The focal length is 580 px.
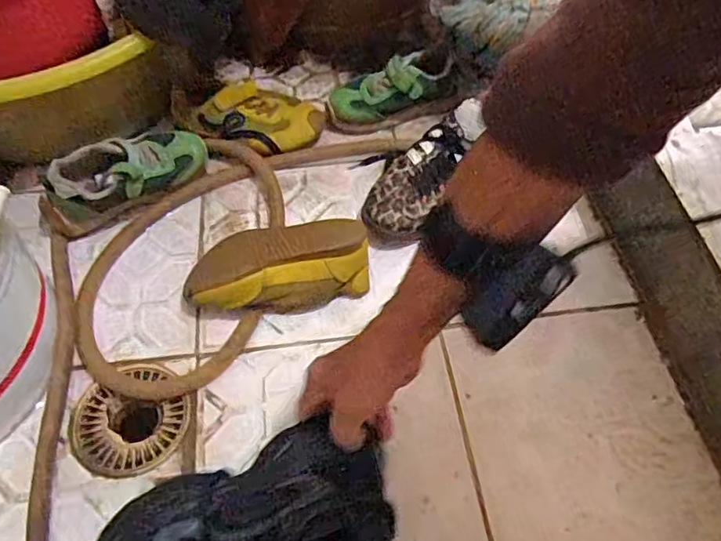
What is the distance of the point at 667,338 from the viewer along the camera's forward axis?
584 millimetres

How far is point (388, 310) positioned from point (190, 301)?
0.286 metres

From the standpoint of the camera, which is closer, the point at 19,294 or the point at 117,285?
the point at 19,294

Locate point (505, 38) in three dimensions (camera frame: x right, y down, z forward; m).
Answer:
(0.163, -0.263, 0.667)

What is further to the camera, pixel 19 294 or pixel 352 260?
pixel 352 260

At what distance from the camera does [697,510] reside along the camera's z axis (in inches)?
20.05

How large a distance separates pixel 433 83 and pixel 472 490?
1.629 ft

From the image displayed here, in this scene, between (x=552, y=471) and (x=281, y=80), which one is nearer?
(x=552, y=471)

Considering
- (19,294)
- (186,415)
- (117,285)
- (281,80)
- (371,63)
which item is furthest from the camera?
(371,63)

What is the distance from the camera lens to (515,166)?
1.082ft

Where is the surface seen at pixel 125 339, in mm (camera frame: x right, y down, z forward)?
(-243, 71, 597)

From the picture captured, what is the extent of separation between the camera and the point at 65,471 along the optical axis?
521 mm

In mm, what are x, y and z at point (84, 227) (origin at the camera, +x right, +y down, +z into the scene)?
(-319, -49, 664)

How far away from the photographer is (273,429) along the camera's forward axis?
1.817 feet

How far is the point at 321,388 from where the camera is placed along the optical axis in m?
0.437

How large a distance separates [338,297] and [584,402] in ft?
0.859

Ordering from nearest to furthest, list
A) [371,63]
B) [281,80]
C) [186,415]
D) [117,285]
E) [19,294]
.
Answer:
[19,294]
[186,415]
[117,285]
[281,80]
[371,63]

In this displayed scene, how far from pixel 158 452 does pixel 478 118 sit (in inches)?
19.61

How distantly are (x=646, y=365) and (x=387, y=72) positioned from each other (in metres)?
0.452

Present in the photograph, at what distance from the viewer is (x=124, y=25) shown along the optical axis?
63.6 centimetres

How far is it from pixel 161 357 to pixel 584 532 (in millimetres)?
425

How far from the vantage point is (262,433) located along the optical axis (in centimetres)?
55.0

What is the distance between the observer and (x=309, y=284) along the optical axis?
600 mm
